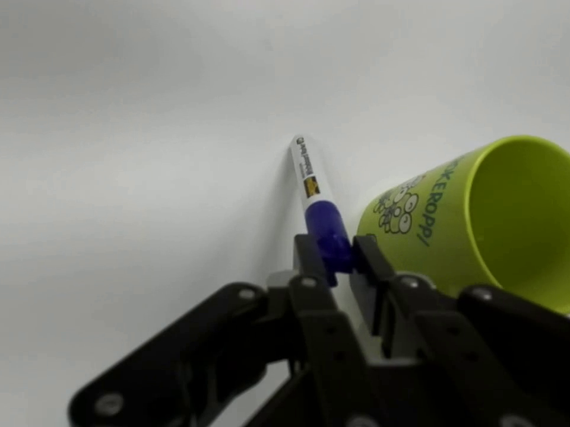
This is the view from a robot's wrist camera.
What's the range from the camera to the marker at <312, 174>, in cm?
22.9
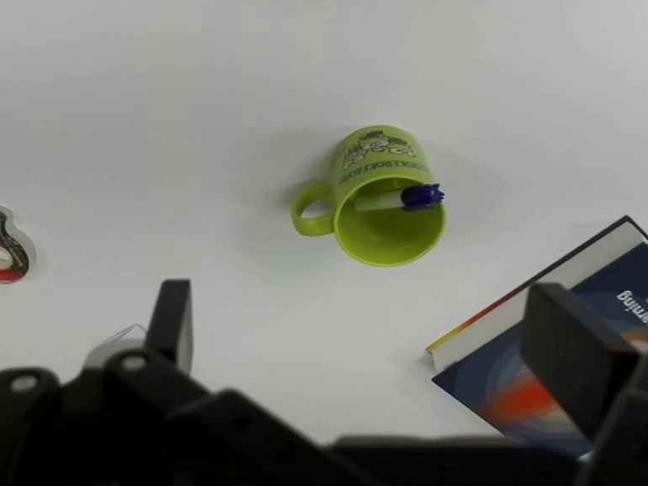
What's the range from the camera to the spot at <64, 176>, in cm?
56.8
